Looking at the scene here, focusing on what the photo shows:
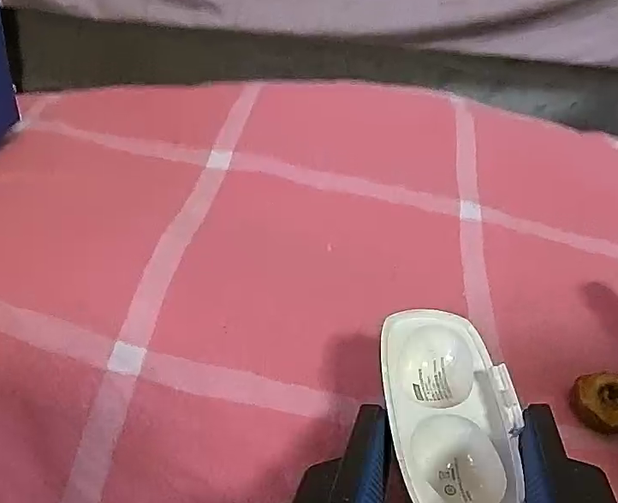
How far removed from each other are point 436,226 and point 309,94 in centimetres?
10.5

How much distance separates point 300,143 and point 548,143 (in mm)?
138

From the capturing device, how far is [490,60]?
977mm

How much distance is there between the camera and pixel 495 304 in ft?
0.600

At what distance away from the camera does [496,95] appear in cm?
103.5

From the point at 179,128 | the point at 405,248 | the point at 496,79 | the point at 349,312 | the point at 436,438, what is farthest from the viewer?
the point at 496,79

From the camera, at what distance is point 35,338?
0.145m

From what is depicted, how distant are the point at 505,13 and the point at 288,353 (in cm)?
88.4

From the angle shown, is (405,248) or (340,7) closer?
(405,248)

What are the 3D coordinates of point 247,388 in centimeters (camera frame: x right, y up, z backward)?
(-1.8, -3.8, -14.4)

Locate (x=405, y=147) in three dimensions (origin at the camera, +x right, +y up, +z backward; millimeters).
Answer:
(44, 49, -242)

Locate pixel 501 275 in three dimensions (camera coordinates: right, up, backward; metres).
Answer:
(0.074, -0.009, -0.194)

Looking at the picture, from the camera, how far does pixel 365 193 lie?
8.56 inches

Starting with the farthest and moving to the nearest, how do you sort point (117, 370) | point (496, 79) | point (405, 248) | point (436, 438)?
point (496, 79), point (405, 248), point (117, 370), point (436, 438)

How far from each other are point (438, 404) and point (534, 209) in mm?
139

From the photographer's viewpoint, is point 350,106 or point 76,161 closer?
point 76,161

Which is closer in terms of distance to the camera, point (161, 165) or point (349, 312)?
point (349, 312)

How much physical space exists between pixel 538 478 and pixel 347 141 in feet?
0.604

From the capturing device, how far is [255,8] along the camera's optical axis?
0.870 metres

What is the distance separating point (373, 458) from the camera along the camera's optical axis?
98mm

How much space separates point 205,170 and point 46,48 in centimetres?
107.8

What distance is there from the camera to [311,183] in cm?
21.8

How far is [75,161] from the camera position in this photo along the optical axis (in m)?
0.210
